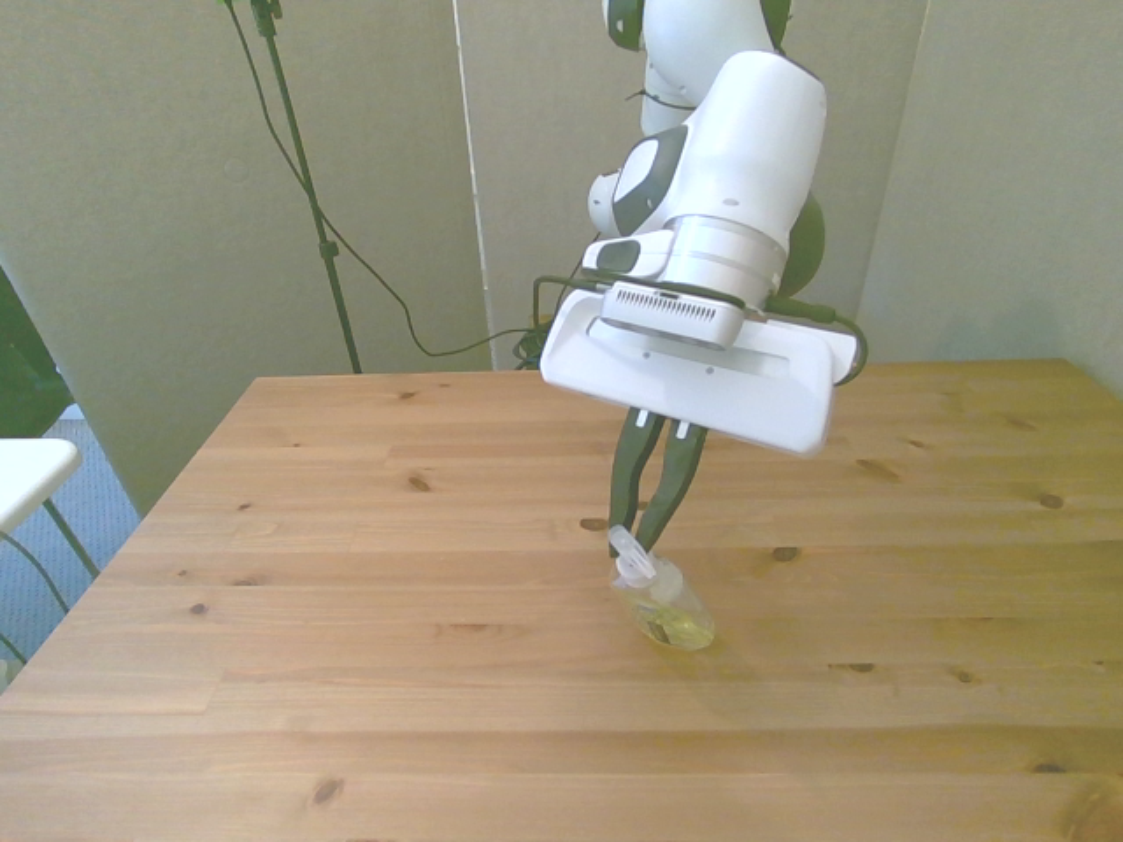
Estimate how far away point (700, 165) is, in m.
0.450
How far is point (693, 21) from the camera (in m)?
0.606
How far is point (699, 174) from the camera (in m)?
0.451
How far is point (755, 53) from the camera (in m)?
0.450
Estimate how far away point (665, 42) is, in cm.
62.8
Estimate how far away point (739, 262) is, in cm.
42.9
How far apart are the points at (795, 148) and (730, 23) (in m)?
0.244
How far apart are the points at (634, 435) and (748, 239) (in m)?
0.145
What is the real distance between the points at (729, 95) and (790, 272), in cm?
15.6
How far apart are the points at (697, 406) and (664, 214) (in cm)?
15.0
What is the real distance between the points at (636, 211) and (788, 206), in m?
0.116
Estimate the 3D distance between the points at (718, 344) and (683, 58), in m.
0.336
